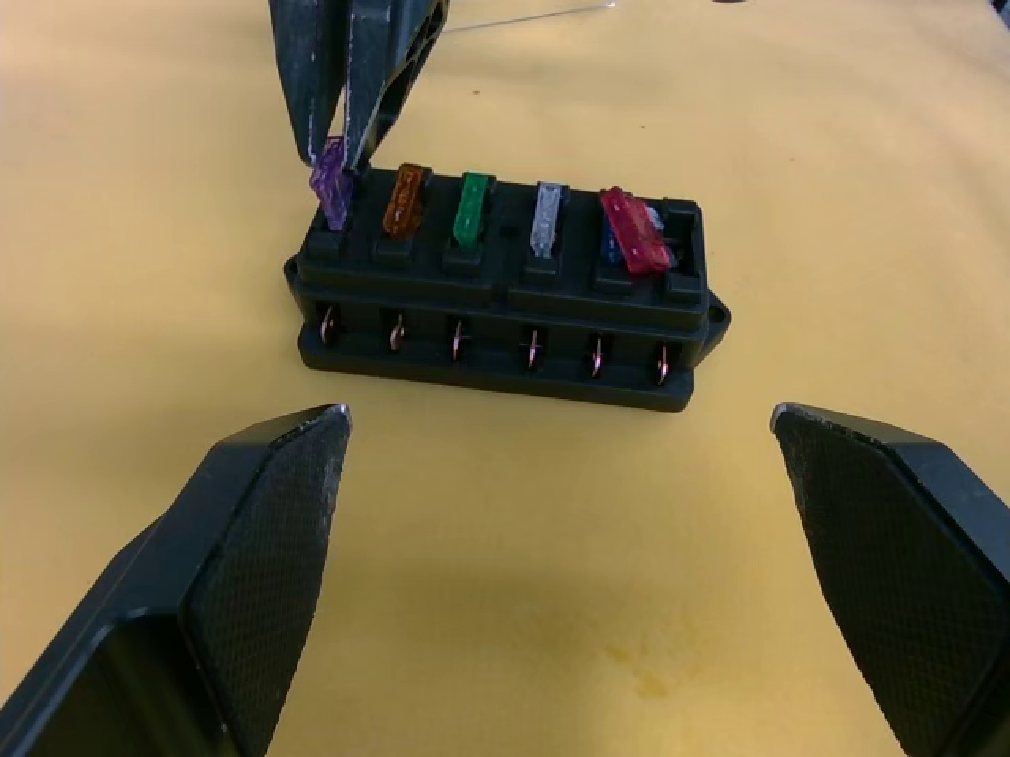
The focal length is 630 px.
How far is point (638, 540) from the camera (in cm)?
13.5
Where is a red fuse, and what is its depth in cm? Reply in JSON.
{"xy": [647, 256], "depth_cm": 13.5}
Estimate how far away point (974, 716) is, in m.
0.061
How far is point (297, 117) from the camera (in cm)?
12.6
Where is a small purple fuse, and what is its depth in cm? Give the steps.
Position in the image: (332, 185)
Edges: (323, 149), (343, 227)
Size in the image = sqrt((343 - 323)^2 + (227 - 149)^2) = 81 px
Real size ≈ 1.7 cm
Distance from the camera = focal length * real size / size in the image = 630 * 1.7 / 81 = 13.2 cm
